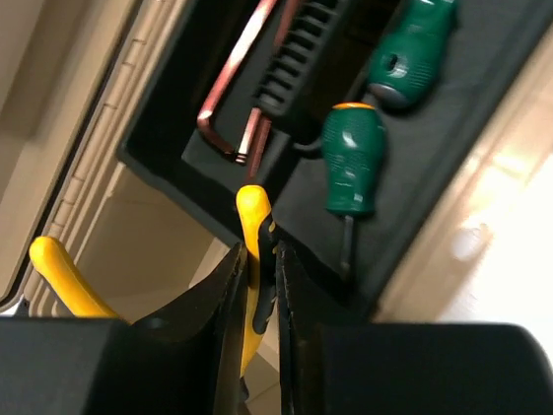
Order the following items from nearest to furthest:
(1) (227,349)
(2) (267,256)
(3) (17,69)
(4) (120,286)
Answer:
(1) (227,349)
(2) (267,256)
(3) (17,69)
(4) (120,286)

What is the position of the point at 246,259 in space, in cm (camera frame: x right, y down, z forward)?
(-1.0, 1.8, 13.1)

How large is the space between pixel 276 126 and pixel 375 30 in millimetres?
76

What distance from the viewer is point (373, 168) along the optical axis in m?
0.20

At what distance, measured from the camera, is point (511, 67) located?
0.505 feet

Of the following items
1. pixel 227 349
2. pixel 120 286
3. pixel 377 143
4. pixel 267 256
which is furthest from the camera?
pixel 120 286

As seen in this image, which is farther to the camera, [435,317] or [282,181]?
[282,181]

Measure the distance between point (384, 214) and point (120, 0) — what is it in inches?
8.59

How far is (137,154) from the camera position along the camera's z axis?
0.881 feet

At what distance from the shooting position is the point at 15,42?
235 millimetres

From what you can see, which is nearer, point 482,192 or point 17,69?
point 482,192

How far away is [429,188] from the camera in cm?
16.4

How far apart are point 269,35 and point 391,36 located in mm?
100

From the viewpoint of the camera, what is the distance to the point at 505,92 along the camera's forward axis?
15.6 cm

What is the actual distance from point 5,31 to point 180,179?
13.3cm

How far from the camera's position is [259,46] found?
0.889ft

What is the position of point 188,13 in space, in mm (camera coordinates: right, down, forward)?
(-56, -125, 248)

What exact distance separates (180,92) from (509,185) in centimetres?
21.2

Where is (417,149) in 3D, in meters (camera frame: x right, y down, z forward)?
(0.077, -0.032, 0.210)

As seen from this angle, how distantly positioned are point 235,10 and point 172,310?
0.24 m

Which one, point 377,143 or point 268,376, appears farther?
point 268,376

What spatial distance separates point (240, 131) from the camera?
0.27m

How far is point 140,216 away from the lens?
12.57 inches
